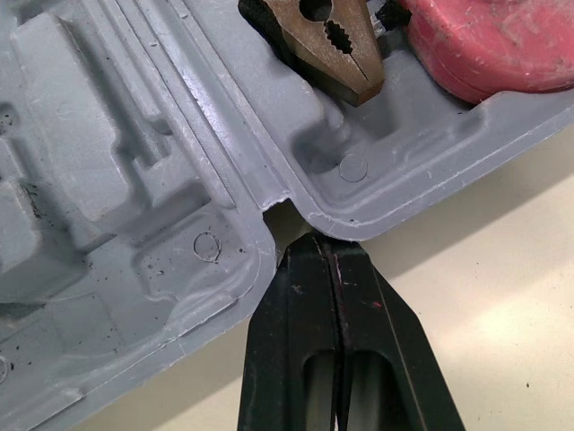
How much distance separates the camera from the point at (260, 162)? 3.4 inches
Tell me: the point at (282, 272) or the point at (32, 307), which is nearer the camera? the point at (282, 272)
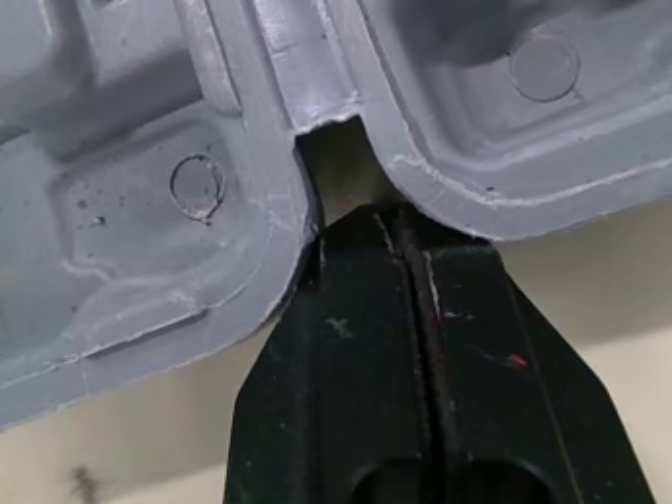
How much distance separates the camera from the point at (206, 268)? 3.6 inches
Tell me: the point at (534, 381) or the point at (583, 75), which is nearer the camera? the point at (534, 381)
